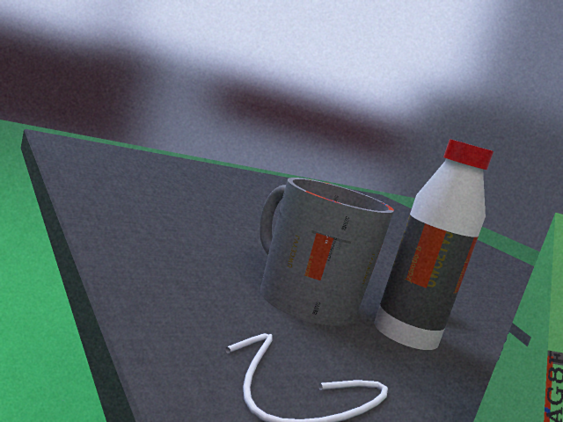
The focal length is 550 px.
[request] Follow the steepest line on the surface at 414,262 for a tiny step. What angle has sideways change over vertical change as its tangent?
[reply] 0 deg
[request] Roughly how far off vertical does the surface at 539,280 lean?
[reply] 0 deg
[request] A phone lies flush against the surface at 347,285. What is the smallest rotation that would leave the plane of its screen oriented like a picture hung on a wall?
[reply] 2 deg
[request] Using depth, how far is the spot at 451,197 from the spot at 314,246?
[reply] 9.6 cm
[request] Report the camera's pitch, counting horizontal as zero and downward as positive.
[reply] 12 deg
